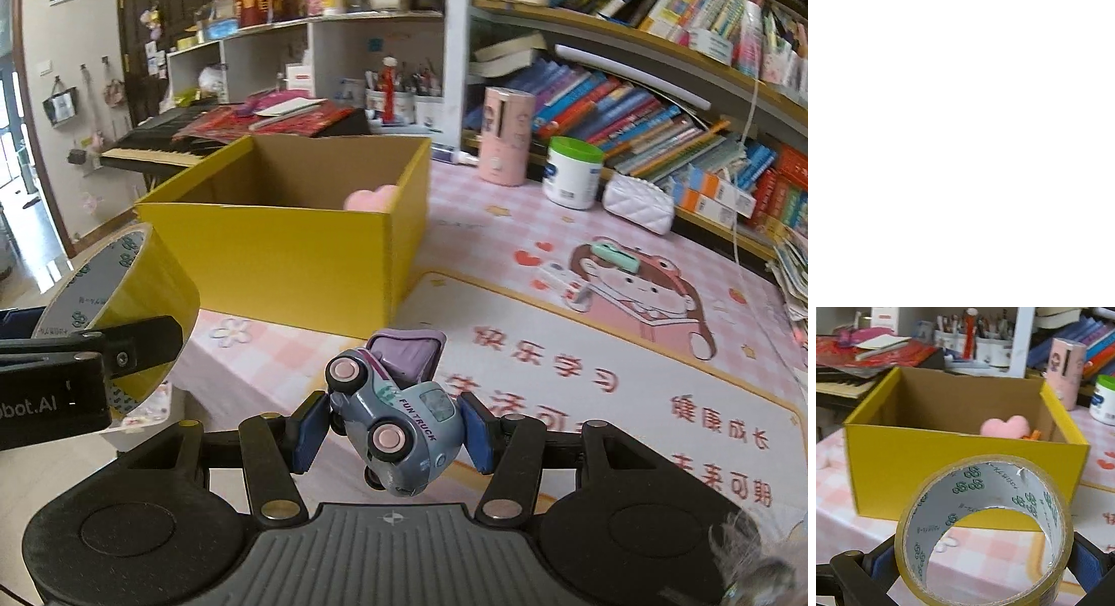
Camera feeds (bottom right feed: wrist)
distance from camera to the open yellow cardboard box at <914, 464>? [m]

The depth of the open yellow cardboard box at <914, 464> is 0.293 metres.

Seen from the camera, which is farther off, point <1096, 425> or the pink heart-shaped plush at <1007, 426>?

Between point <1096, 425> and the pink heart-shaped plush at <1007, 426>, the more distant from the lens is point <1096, 425>.

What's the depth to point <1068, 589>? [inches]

The distance between the lens and point <1068, 589> is 10.6 inches.

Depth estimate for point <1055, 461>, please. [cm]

Along the camera's viewing axis, point <1055, 461> is 28.6 centimetres out.

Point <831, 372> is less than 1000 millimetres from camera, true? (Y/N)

Y.

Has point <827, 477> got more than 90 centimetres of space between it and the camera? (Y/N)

N.

